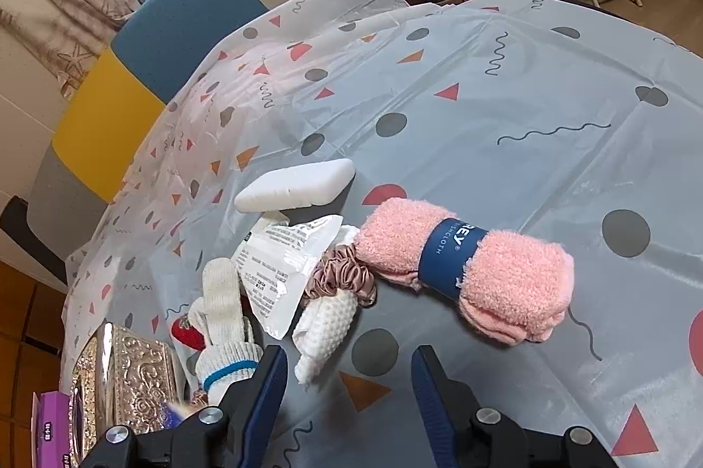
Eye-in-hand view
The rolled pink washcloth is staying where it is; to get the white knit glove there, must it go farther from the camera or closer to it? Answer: Closer
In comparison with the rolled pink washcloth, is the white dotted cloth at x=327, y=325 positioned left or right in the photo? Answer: Left
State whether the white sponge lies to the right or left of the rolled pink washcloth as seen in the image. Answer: Left
